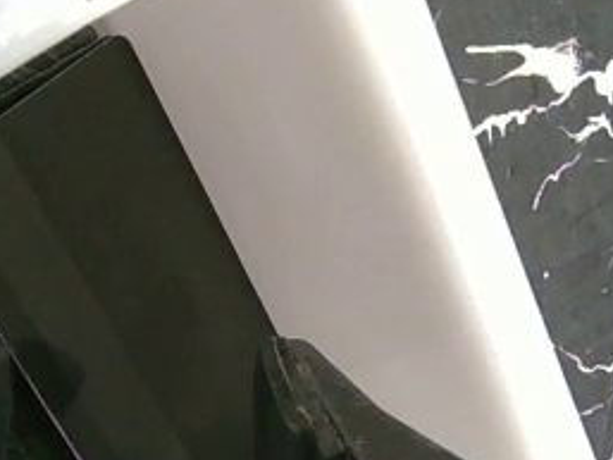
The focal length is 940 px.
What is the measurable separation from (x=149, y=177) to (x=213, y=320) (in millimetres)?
30

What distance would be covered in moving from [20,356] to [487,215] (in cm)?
7.7

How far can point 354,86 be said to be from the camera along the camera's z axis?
116 millimetres

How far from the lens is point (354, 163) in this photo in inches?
4.97

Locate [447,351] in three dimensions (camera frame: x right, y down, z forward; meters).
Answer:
(0.020, 0.017, 0.137)

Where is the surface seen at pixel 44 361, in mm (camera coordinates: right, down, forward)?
(-44, 22, 152)

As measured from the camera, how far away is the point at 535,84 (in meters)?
0.233

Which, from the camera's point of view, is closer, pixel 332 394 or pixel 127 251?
pixel 332 394

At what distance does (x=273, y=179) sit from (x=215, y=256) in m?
0.033

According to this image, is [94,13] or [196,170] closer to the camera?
[94,13]

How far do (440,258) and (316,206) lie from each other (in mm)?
24

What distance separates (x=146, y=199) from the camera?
0.166 meters

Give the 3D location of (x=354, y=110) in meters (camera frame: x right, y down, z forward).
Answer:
(0.006, -0.015, 0.119)

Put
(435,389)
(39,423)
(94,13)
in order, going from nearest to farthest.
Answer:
(94,13) < (435,389) < (39,423)

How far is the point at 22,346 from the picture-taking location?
0.488 ft

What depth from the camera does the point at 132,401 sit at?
164mm

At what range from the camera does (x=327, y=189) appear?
136 mm

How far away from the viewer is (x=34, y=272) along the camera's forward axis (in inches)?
5.91

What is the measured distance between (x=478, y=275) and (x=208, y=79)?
5.1cm

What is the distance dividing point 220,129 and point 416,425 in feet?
0.193

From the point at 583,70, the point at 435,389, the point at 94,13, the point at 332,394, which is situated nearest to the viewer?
the point at 94,13

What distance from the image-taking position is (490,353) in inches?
5.20

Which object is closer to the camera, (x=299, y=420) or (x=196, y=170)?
(x=299, y=420)
